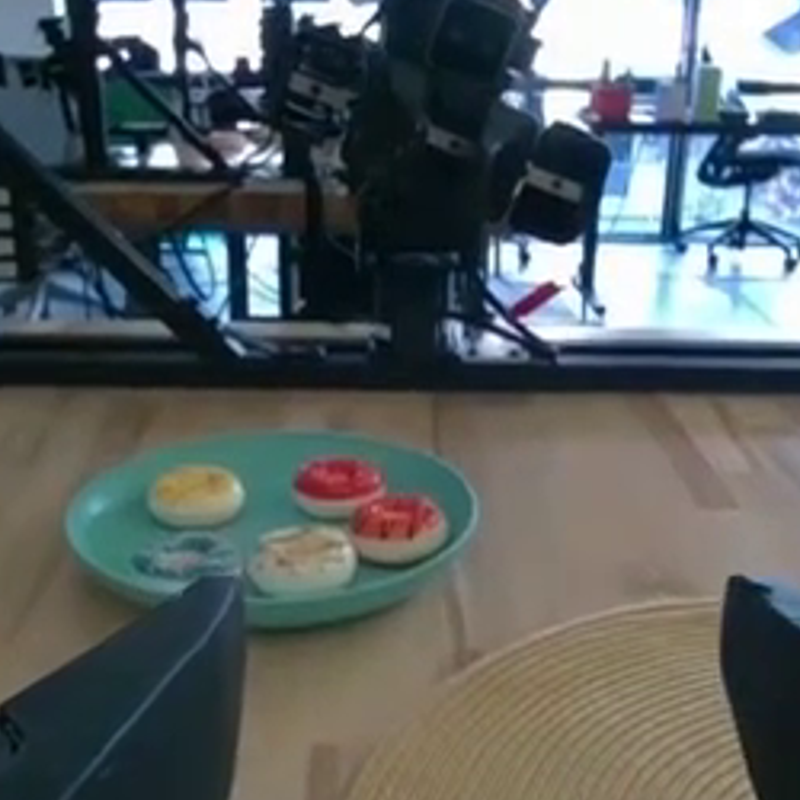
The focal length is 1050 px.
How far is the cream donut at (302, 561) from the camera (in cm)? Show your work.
Actual span ~ 4.7 cm
Edges: (251, 560), (356, 560)
Span in pixels = 356 - 251 = 105 px
Depth = focal length * actual span / span in pixels = 1050 * 4.7 / 105 = 47.0 cm
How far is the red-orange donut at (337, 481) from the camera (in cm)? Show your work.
Actual span ~ 4.5 cm
Edges: (296, 489), (382, 489)
Span in pixels = 382 - 296 = 86 px
Depth = focal length * actual span / span in pixels = 1050 * 4.5 / 86 = 54.9 cm
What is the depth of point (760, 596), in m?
0.10
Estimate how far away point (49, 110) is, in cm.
198.1
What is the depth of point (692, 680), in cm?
40.9
